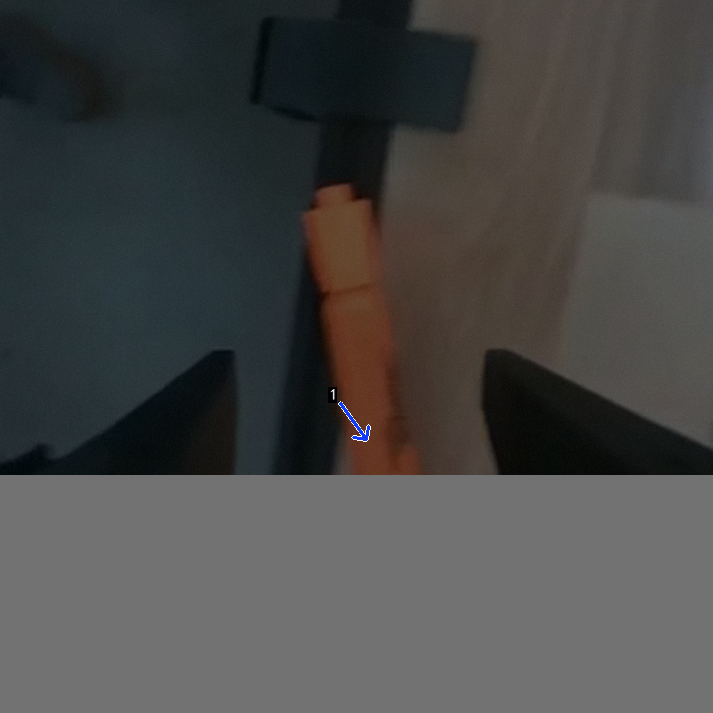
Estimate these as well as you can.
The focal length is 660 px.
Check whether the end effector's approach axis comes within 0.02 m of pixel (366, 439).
No.
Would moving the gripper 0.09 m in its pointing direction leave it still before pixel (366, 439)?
No.
